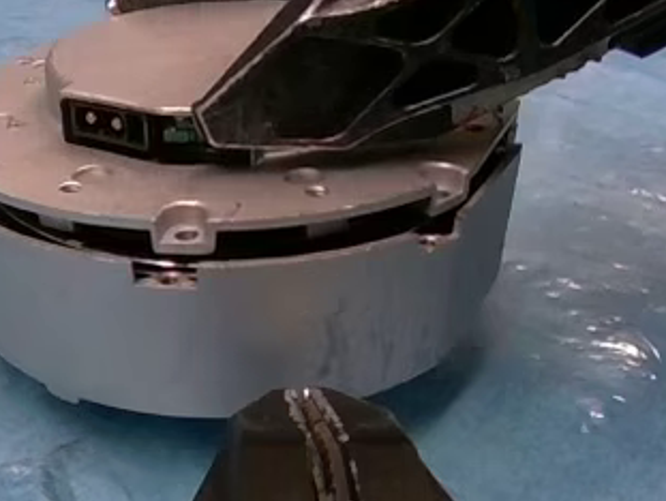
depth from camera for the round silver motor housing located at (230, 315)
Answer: The estimated depth of the round silver motor housing located at (230, 315) from the camera is 10.8 cm.
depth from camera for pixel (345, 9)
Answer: The estimated depth of pixel (345, 9) from the camera is 10.0 cm.
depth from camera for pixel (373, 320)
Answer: The estimated depth of pixel (373, 320) from the camera is 11.6 cm.
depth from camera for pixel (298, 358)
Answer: The estimated depth of pixel (298, 358) from the camera is 11.4 cm.
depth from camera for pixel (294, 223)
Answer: The estimated depth of pixel (294, 223) from the camera is 10.6 cm.
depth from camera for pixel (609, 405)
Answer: The estimated depth of pixel (609, 405) from the camera is 14.7 cm.
